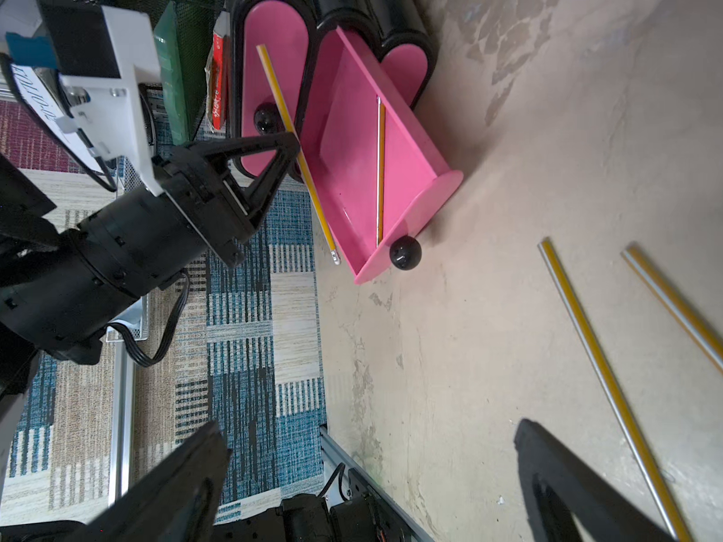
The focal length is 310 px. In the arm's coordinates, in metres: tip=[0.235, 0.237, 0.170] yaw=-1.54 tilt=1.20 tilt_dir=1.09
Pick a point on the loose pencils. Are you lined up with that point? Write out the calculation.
Loose pencils: pixel (608, 376)
Where the gripper would land, going straight down: (648, 376)
Offset right in the image ≈ -0.017 m
Offset up in the image ≈ -0.004 m
Image right, in the arm's axes = (cos(yaw), sin(yaw)) = (cos(-1.54), sin(-1.54)) = (0.031, -1.000)
Image up, in the arm's axes = (-sin(yaw), cos(yaw)) = (1.000, 0.031)
Move = offset right × image right + offset up × image up = -0.017 × (0.031, -1.000) + (-0.004) × (1.000, 0.031) = (-0.005, 0.017) m
Goal = tip + move = (0.235, 0.237) + (-0.005, 0.017) = (0.230, 0.254) m
Length of the move = √((-0.005)² + 0.017²) = 0.018 m
Lined up (within 0.02 m)? 0.018 < 0.02, so yes
